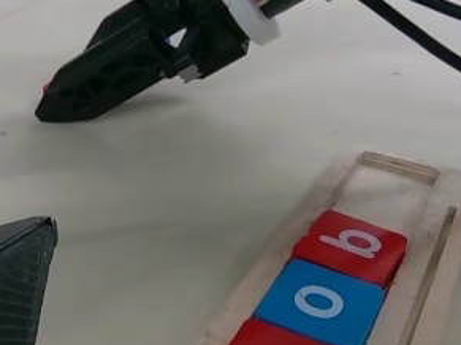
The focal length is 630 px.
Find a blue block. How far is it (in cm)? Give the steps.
Location: (325, 304)
Edges: (274, 282), (371, 326)
Size in pixels = √((371 - 274)² + (326 - 282)²) = 107 px
True size ≈ 3.2 cm
Distance from the camera = focal length × true size / size in pixels = 630 × 3.2 / 107 = 18.8 cm
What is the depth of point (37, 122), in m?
0.306
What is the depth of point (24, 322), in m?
0.089
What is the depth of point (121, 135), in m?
0.297
